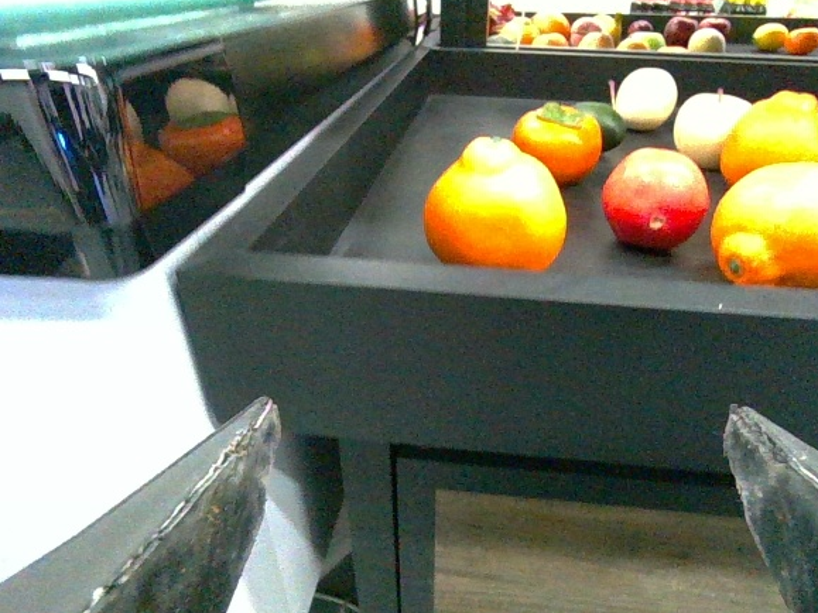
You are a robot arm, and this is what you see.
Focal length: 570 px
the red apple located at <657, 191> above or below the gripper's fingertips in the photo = above
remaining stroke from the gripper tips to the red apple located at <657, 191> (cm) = 28
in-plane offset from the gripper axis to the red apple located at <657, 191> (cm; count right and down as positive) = (13, 5)
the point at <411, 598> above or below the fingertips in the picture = below
